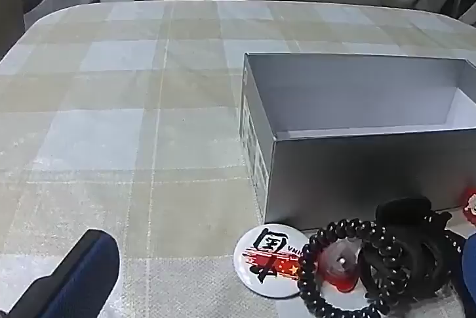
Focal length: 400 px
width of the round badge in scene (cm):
3.3
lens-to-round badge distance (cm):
19.5
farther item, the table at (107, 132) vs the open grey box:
table
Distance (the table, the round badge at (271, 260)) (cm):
16.4
